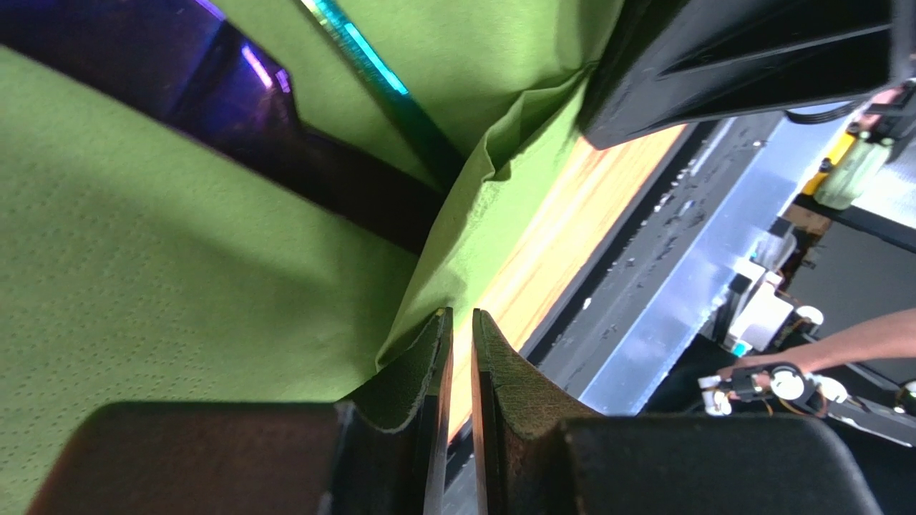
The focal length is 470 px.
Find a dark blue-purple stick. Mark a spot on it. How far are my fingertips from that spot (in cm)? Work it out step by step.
Where the fingertips would meet: at (462, 321), depth ≈ 14.9 cm
Dark blue-purple stick: at (323, 161), depth ≈ 9.9 cm
Ahead = object depth - fingertip depth = 9.9 - 14.9 = -5.0 cm
Right of the fingertips ≈ -2.9 cm
Down from the fingertips ≈ -4.0 cm
Total distance = √(ahead² + right² + down²) = √((-5.0)² + (-2.9)² + (-4.0)²) = 7.0 cm
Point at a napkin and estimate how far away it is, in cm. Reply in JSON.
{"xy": [162, 269], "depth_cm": 8.7}
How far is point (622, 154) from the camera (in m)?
0.21
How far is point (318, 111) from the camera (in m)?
0.09
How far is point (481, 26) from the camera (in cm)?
11.1
